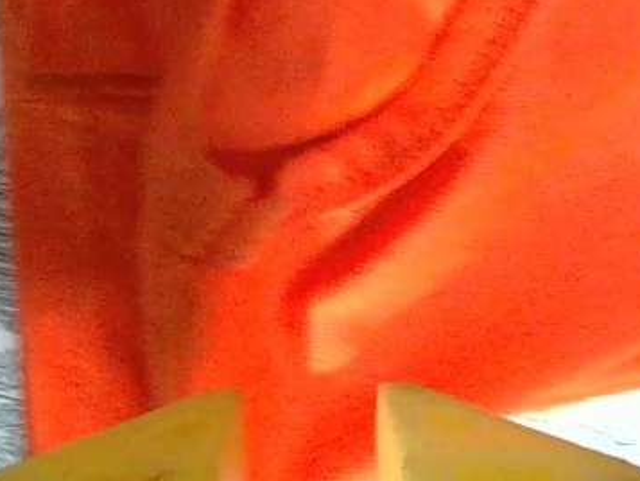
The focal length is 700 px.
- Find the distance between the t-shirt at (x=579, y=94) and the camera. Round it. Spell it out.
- fifteen centimetres
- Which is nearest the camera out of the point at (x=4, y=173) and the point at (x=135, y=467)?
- the point at (x=135, y=467)
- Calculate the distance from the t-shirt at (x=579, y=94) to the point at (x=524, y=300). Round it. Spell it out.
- five centimetres
